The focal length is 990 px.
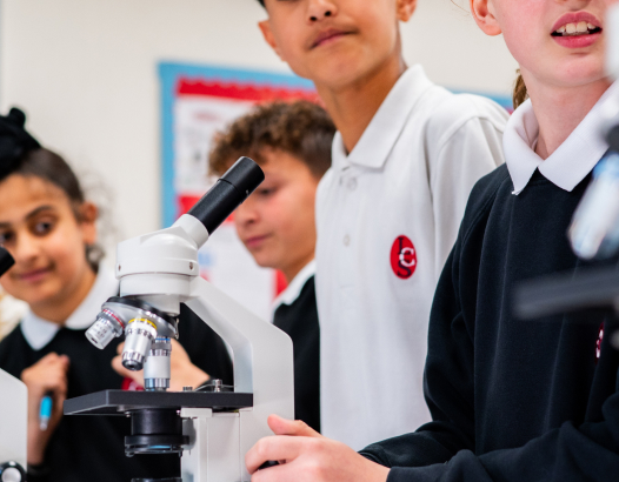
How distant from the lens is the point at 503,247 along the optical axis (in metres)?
1.16

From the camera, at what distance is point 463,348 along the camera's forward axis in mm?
1221

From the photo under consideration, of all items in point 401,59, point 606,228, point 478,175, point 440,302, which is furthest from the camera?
point 401,59

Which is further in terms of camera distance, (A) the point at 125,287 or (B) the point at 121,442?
(B) the point at 121,442

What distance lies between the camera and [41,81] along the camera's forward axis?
2.85 meters

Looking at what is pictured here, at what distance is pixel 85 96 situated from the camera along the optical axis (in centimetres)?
290

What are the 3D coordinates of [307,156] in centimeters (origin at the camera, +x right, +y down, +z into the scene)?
(0, -19, 222)

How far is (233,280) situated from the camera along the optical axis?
3011 millimetres

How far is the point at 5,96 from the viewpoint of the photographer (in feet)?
9.21

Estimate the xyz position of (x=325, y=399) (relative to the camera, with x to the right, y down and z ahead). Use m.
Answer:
(0.03, 0.27, 1.68)

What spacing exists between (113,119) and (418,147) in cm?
152

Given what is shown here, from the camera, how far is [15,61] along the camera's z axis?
282 centimetres

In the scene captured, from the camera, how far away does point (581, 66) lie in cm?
110

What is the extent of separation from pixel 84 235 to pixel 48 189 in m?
0.15

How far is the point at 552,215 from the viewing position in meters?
1.10

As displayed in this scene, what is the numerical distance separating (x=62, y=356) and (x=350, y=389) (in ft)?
2.41

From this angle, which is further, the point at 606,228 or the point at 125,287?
the point at 125,287

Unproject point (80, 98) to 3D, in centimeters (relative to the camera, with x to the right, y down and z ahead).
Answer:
(-67, -42, 290)

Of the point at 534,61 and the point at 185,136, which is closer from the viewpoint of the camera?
the point at 534,61

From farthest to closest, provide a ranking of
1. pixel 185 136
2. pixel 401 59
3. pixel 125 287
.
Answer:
pixel 185 136 > pixel 401 59 > pixel 125 287

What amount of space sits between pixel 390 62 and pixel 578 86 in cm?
71

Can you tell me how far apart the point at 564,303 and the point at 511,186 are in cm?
66

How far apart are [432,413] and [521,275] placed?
25 centimetres
